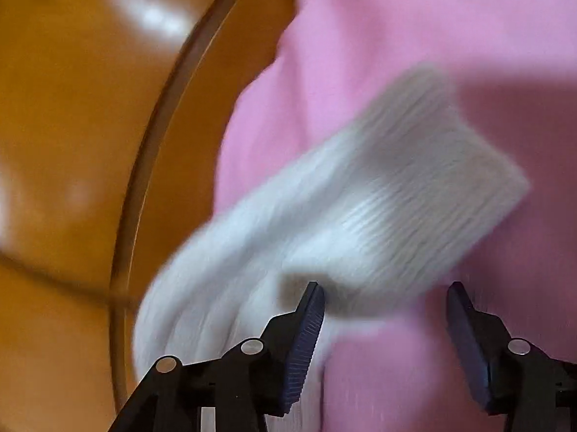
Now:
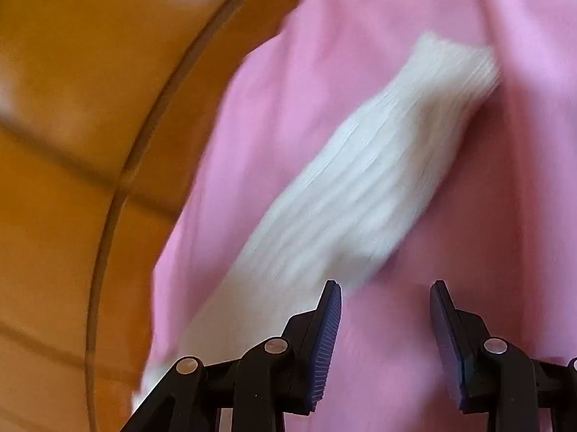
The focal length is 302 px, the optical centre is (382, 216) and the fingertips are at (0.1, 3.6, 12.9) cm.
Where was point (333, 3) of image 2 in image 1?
out of view
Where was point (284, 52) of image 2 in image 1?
[293, 82]
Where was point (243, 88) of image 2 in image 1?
[243, 144]
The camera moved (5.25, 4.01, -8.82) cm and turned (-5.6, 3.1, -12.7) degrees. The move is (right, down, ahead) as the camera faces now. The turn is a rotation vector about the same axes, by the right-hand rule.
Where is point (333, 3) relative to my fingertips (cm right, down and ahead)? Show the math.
Same point in image 1: out of view, so can't triangulate
Estimated depth ≈ 23.3 cm
Right of the camera ≈ -4.7 cm
Down from the camera ≈ -20.3 cm
Offset = (right, down, depth) − fingertips = (-4.7, -20.3, 23.3) − (0.1, 3.6, 12.9) = (-4.8, -23.9, 10.4) cm
Between the fingers? no
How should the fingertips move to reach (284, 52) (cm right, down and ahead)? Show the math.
Same point in image 1: (293, 82)
Lens distortion: too large to triangulate
Estimated depth ≈ 25.0 cm
Right of the camera ≈ -9.5 cm
Down from the camera ≈ -15.9 cm
Offset = (right, down, depth) − fingertips = (-9.5, -15.9, 25.0) − (0.1, 3.6, 12.9) = (-9.6, -19.5, 12.1) cm
Between the fingers? no
